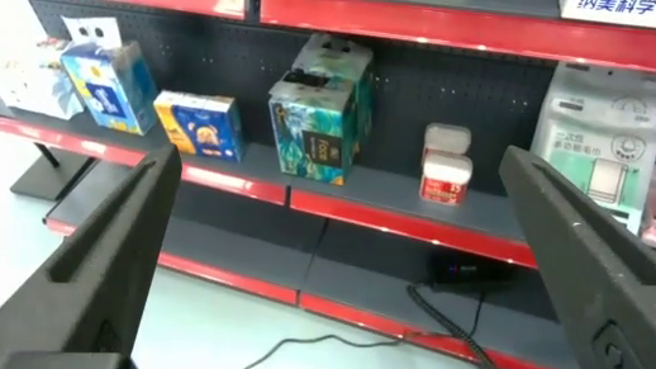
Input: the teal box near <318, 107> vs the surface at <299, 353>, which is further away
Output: The surface at <299, 353>.
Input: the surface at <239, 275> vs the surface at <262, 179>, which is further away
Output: The surface at <239, 275>.
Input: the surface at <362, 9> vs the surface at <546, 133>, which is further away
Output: The surface at <546, 133>.
